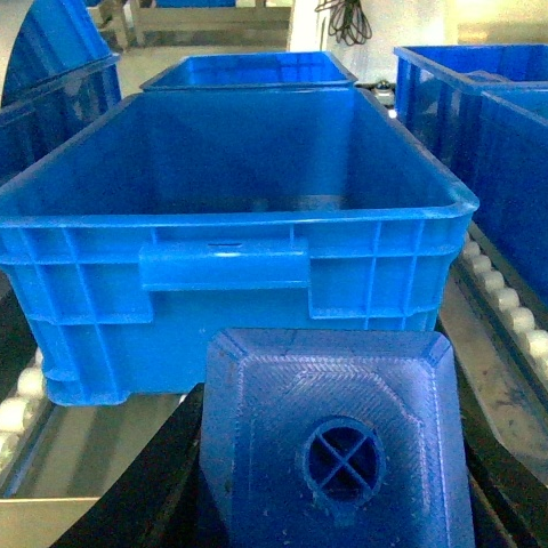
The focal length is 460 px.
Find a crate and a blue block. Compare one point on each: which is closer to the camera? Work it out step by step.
Crate: at (118, 250), depth ≈ 28.8 cm
Blue block: at (333, 448), depth ≈ 6.6 cm
Depths: 6.6 < 28.8
Closer: blue block
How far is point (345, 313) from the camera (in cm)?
31.9
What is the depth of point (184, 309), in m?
0.318
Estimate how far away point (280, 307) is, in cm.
31.7
